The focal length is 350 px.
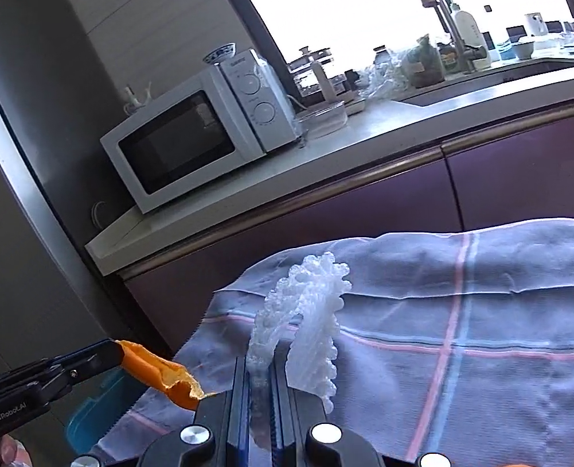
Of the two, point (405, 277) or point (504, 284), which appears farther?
point (405, 277)

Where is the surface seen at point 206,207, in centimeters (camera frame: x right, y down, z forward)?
(-15.0, -5.1, 64.7)

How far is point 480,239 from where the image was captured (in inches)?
12.34

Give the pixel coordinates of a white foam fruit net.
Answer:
[311, 331]

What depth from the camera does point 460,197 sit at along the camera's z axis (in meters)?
0.591

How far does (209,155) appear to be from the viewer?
0.805 m

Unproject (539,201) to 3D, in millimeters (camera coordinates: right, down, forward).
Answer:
(504, -82, 572)

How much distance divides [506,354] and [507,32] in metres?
1.177

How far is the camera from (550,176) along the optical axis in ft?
1.803

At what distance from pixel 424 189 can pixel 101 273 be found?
0.707 m

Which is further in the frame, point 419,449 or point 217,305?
point 217,305

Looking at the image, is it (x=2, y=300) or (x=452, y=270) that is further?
(x=2, y=300)

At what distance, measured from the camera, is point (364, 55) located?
105.6 centimetres

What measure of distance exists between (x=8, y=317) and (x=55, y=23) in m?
0.949

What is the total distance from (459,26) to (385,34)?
0.249 metres

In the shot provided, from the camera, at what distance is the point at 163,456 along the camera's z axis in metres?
0.063

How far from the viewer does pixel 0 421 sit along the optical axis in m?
0.122

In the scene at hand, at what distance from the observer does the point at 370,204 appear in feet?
2.013
